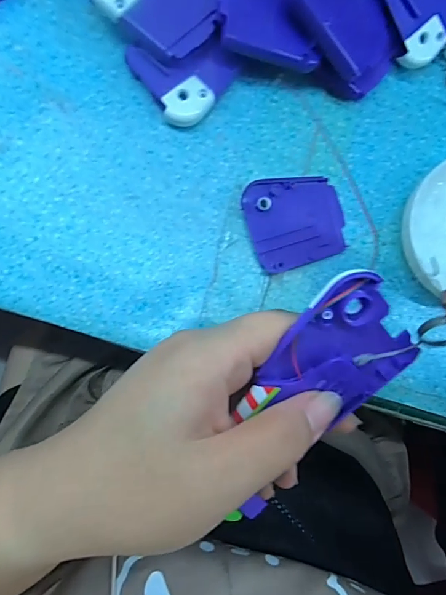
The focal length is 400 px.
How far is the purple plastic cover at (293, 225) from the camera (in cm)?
23.9
